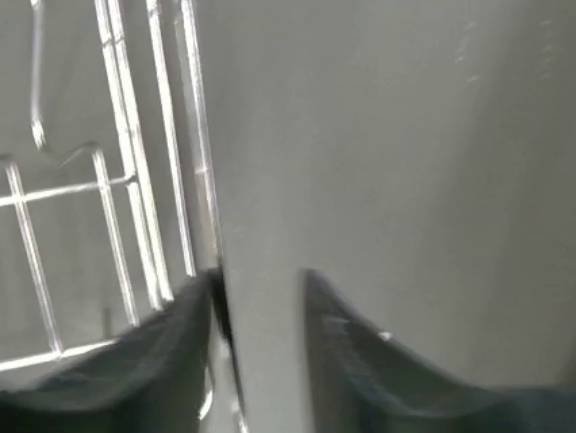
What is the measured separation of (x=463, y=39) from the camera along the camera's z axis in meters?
0.251

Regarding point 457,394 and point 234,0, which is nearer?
point 457,394

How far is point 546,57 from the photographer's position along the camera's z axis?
10.49 inches

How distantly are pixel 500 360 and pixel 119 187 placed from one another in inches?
8.87

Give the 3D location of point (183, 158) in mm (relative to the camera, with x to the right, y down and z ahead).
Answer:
(-44, -24, 223)

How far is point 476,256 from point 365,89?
0.352ft

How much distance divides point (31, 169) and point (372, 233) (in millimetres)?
154

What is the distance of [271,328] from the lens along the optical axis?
0.828 ft

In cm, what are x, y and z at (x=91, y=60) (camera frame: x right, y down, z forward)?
(-7.7, -6.1, 20.4)

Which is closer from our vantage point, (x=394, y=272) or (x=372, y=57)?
(x=372, y=57)

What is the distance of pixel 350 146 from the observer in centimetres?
24.5

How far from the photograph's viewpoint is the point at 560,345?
0.310 meters

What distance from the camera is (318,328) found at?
0.104 m

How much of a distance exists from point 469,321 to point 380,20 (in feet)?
0.531

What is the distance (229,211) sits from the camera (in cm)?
23.4

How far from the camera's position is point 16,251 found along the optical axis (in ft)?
0.690

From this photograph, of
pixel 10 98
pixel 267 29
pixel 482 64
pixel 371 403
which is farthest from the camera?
pixel 482 64
